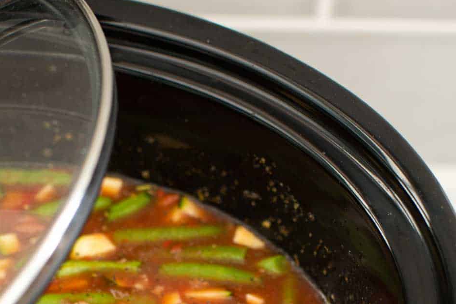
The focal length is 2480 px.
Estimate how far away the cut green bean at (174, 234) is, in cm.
107.4
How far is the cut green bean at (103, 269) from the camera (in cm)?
105.6
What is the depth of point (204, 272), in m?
1.056
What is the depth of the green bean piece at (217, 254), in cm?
106.7
